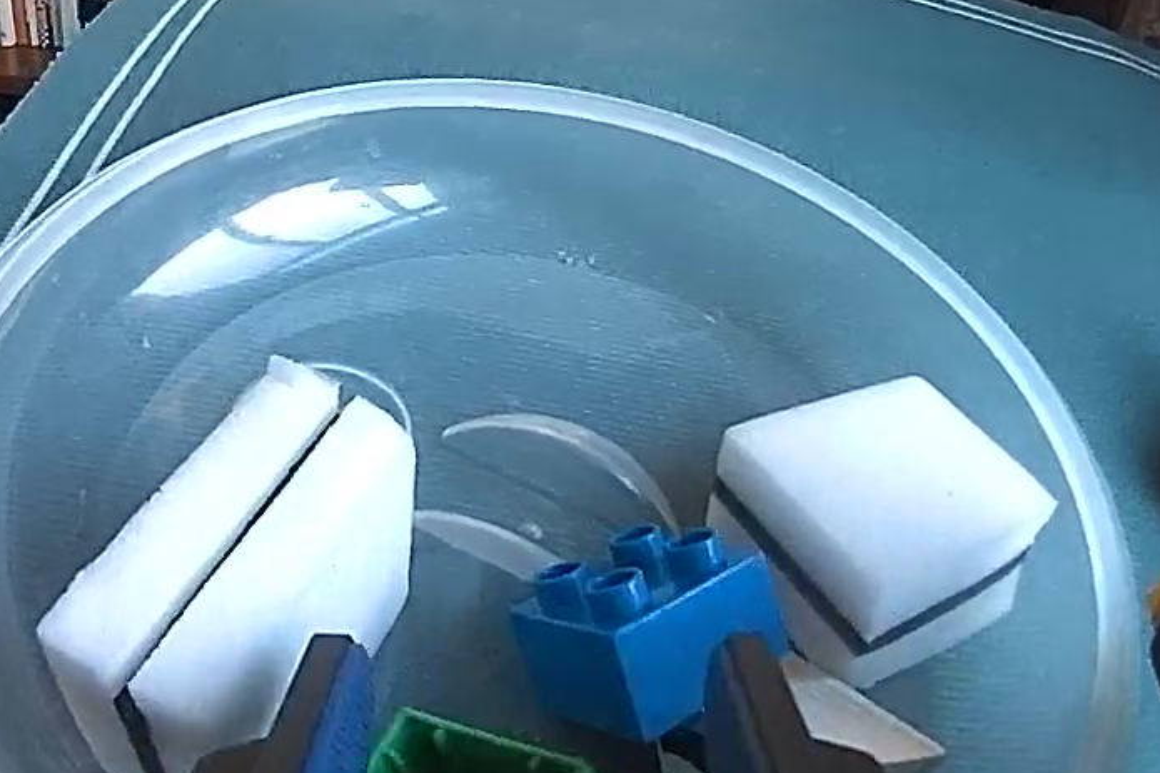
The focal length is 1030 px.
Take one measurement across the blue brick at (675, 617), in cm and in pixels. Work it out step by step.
Actual size ≈ 4.1 cm
Edge pixels: (533, 685), (769, 573)
Apparent size = sqrt((769 - 533)^2 + (685 - 573)^2) = 261 px
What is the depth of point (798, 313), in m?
0.240
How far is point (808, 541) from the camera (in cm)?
16.8
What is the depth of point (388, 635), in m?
0.174
